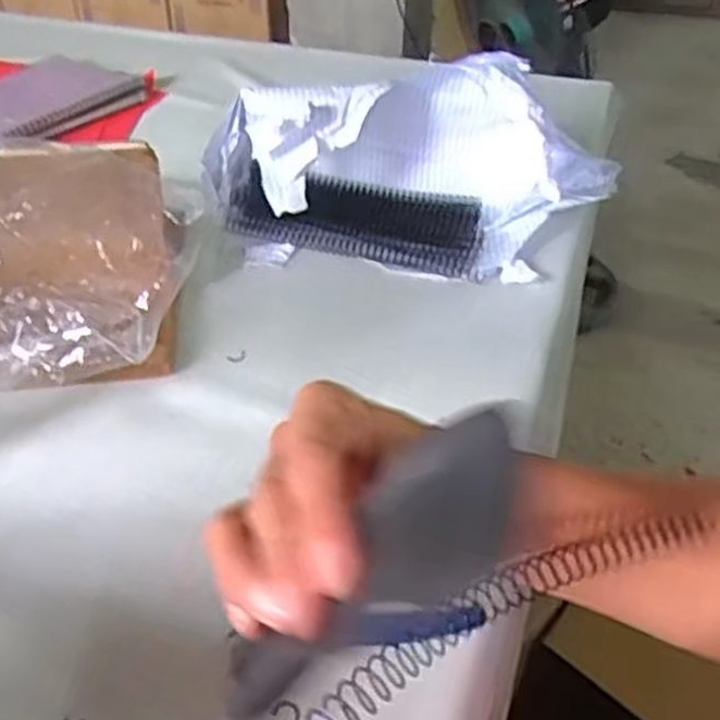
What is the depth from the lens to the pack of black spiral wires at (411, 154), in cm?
67.7
